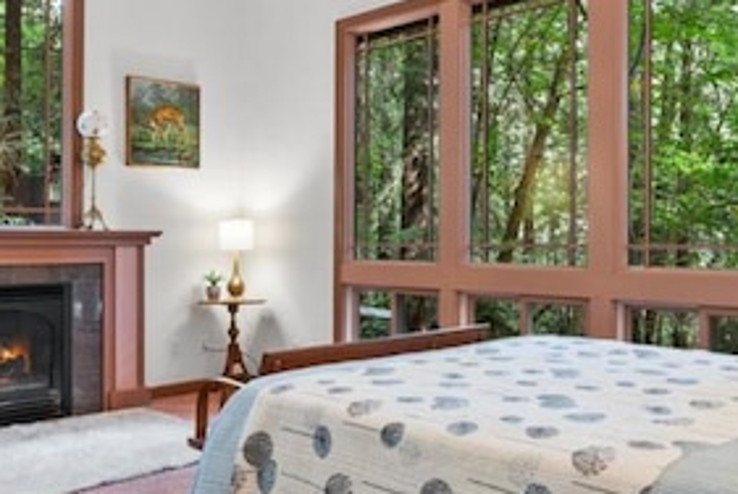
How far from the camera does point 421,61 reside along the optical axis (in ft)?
16.1

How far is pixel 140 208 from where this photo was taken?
5.35 metres

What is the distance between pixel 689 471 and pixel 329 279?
13.1 ft

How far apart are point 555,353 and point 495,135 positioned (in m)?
2.00

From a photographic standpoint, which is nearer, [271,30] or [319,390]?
[319,390]

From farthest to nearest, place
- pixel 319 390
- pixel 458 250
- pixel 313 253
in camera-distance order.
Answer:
1. pixel 313 253
2. pixel 458 250
3. pixel 319 390

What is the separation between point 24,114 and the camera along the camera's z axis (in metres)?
4.89

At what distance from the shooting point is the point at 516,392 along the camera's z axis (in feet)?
6.97

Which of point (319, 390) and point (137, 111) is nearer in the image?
point (319, 390)

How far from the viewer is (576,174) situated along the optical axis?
4154mm

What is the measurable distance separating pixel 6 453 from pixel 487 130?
123 inches

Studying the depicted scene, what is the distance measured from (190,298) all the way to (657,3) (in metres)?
3.55

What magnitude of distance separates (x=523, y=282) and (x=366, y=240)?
1268 millimetres

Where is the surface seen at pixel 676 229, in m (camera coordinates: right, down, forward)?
(1.43, -0.08, 3.79)

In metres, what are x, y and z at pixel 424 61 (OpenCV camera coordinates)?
(0.33, -1.15, 4.90)

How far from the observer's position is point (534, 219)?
4.35 meters

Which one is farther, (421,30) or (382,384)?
(421,30)

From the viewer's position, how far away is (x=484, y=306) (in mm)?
4625

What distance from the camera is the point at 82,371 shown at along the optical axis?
4931 millimetres

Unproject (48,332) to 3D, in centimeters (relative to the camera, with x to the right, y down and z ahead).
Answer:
(-198, 52, 484)

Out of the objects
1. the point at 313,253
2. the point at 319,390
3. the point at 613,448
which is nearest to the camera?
the point at 613,448

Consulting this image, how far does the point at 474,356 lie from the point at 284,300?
308cm

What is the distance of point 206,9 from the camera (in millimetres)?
5691
